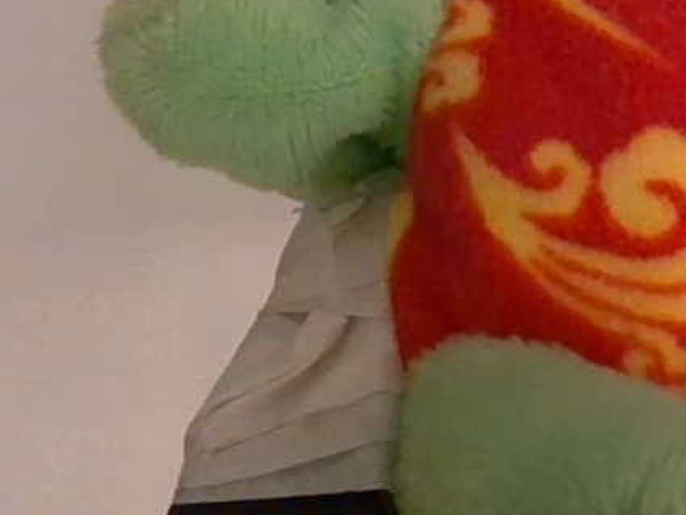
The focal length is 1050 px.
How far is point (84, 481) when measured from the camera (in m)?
0.251

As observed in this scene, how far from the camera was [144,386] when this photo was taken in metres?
0.261

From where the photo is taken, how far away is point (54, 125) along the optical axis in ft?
0.938

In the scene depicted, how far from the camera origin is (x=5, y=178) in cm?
27.9

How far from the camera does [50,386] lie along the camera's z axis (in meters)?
0.259

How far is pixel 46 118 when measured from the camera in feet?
0.941
